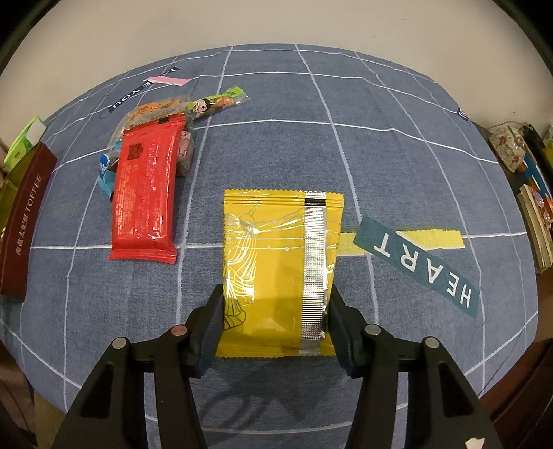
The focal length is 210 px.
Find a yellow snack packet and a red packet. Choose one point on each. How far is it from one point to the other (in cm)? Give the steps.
Yellow snack packet: pixel (281, 237), depth ≈ 11.5 cm
Red packet: pixel (144, 183), depth ≈ 12.7 cm
Gap in the image plane ≈ 10.3 cm
Depth gap = 12.7 − 11.5 = 1.2 cm
Total distance = √(gap in the image plane² + depth gap²) = √(10.3² + 1.2²) = 10.4 cm
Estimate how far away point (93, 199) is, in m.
0.153
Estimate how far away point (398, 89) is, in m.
0.245
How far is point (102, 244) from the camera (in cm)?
13.5
